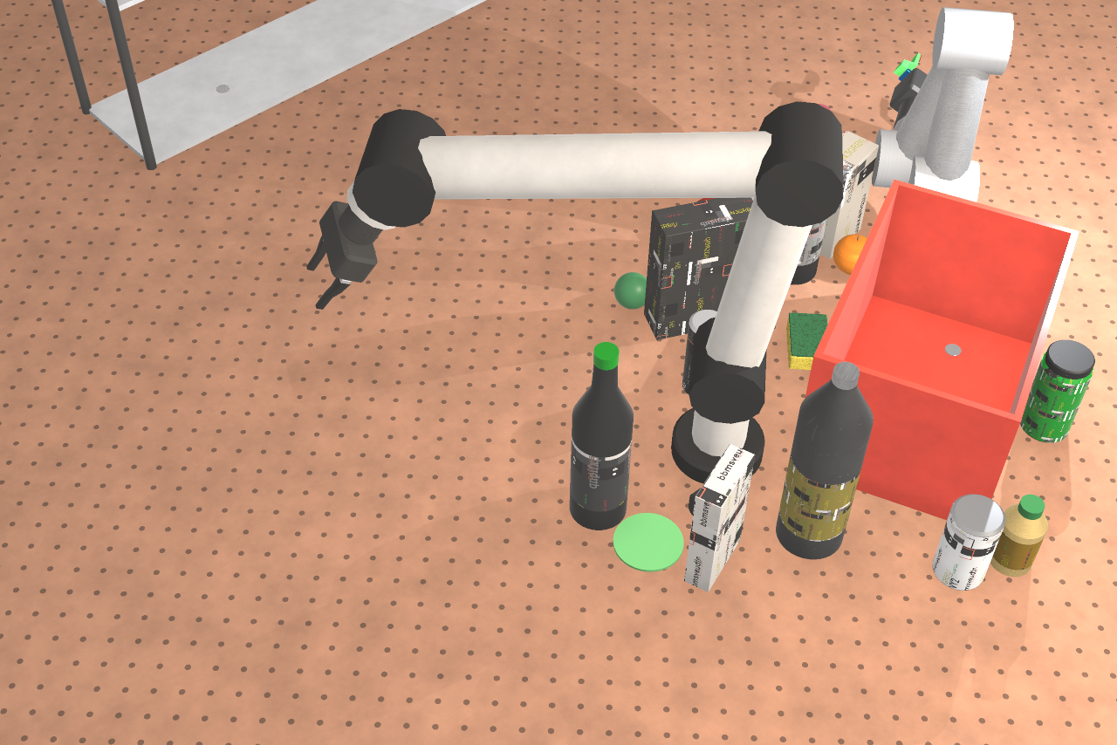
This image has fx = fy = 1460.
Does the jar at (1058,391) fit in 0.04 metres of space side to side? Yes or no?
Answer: no
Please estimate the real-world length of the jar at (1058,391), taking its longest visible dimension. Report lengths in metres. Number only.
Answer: 0.15
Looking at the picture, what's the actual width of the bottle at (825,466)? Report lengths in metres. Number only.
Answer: 0.09
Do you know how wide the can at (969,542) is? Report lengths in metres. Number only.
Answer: 0.06
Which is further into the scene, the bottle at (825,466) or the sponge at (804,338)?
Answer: sponge
